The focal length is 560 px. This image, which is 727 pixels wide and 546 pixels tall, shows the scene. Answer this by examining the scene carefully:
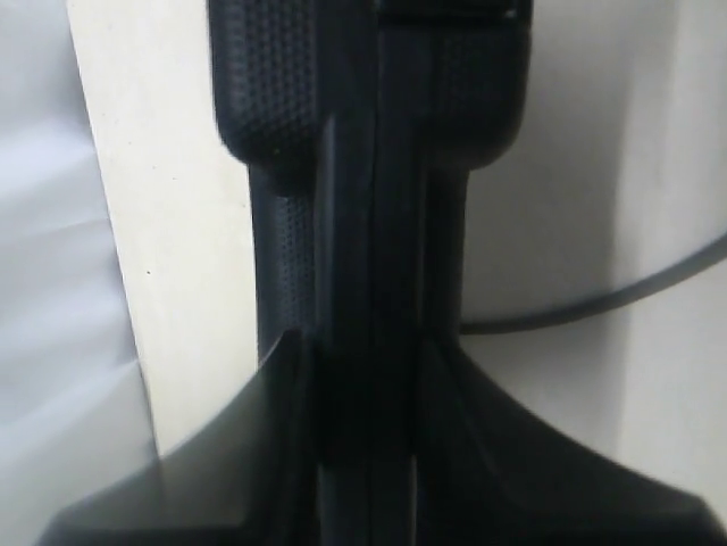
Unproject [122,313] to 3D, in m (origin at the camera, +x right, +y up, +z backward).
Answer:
(-0.202, -0.056, -0.476)

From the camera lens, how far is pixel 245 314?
41.0 centimetres

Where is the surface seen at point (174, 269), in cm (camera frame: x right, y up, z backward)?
(-14.6, -1.7, -43.8)

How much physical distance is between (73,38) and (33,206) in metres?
0.131

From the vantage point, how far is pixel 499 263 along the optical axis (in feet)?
0.958

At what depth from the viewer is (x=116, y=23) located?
0.396 m

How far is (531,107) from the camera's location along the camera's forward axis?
262 millimetres

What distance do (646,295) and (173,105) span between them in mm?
315

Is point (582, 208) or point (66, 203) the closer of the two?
point (582, 208)

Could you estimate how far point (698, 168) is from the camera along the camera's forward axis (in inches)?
9.20

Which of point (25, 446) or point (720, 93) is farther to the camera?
point (25, 446)

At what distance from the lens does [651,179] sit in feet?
0.800

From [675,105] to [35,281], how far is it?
0.418 meters

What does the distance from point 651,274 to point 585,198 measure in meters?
0.044

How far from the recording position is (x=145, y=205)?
43.3cm

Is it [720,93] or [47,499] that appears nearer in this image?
[720,93]

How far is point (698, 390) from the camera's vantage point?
257 millimetres

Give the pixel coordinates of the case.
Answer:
(375, 171)
